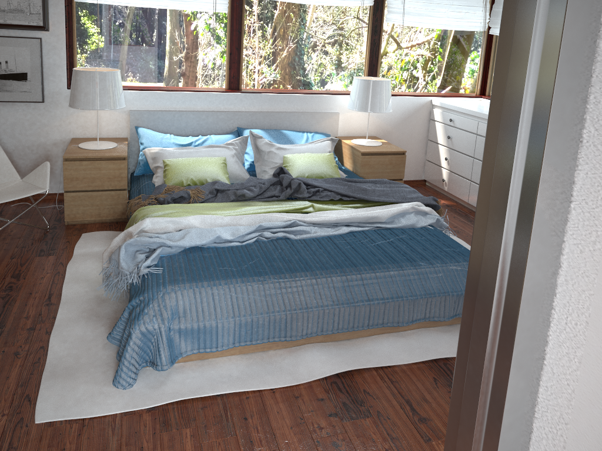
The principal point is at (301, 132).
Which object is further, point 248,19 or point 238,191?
point 248,19

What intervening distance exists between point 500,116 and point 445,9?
4.80 meters

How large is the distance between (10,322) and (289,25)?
318 cm

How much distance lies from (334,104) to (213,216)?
7.08 feet

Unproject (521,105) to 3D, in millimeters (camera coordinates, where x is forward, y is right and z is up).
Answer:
(559, 240, 30)

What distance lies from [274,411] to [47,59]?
3.20 meters

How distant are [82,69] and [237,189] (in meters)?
1.61

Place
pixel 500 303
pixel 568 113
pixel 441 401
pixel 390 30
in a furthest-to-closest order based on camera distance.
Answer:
1. pixel 390 30
2. pixel 441 401
3. pixel 500 303
4. pixel 568 113

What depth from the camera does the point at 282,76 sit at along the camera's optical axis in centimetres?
476

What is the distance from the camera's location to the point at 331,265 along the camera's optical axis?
104 inches

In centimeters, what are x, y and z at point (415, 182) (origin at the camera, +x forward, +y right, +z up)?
(527, 118, -52)

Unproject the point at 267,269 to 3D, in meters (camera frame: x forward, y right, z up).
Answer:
(2.55, -0.17, -0.68)

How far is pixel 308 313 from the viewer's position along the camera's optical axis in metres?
2.38

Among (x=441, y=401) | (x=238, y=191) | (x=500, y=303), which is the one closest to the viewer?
(x=500, y=303)

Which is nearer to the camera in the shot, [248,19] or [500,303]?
[500,303]

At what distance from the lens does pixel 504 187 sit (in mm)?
584

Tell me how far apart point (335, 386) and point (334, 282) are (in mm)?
482

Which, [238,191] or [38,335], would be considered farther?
[238,191]

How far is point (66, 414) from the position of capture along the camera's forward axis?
192 centimetres

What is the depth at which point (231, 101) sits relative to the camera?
4517 millimetres

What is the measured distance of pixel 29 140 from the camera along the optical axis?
13.4ft

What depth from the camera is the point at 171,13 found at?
4.35 m

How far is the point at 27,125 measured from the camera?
13.3 feet
